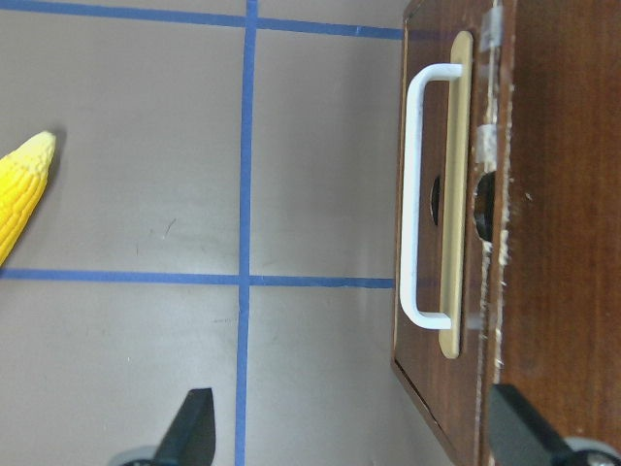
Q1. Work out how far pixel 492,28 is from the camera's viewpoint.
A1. Close to 24.5 cm.

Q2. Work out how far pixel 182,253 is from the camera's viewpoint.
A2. Close to 43.6 cm.

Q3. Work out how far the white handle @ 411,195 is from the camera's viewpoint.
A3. Close to 30.2 cm.

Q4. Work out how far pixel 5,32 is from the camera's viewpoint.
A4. Close to 40.3 cm.

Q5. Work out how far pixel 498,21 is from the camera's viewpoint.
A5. Close to 23.9 cm.

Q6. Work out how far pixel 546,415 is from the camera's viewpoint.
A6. Close to 25.5 cm.

